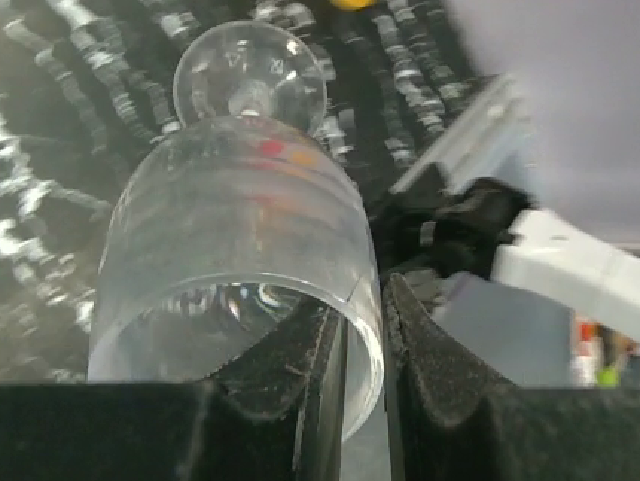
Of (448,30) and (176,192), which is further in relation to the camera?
(448,30)

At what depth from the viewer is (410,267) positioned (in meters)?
0.573

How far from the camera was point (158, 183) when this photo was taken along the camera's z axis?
142 millimetres

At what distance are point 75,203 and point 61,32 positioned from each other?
4.61 inches

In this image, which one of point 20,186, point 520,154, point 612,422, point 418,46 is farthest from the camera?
point 520,154

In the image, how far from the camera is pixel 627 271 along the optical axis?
0.450m

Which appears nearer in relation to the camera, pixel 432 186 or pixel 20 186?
pixel 20 186

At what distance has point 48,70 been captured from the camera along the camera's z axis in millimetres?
400

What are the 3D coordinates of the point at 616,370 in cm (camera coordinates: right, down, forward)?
(49.2, 21.6, 93.6)

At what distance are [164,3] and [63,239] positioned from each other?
19.2 centimetres

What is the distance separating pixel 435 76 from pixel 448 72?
26mm

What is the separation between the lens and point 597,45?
2.073ft

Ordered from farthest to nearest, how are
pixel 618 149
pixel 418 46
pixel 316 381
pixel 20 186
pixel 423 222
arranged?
pixel 618 149, pixel 418 46, pixel 423 222, pixel 20 186, pixel 316 381

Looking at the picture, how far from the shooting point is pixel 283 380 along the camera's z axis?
0.262ft

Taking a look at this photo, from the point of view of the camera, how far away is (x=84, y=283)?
16.57 inches

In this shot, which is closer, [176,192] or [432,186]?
[176,192]

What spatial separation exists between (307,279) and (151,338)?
1.86 inches

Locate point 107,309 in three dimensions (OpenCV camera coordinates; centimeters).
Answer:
(-4.4, 1.4, 12.6)

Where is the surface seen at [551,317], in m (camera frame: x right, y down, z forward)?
(0.340, 0.114, 0.837)

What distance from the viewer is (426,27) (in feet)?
2.116

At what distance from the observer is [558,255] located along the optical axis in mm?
466

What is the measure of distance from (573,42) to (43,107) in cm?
55.8

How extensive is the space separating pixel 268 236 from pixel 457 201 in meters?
0.427
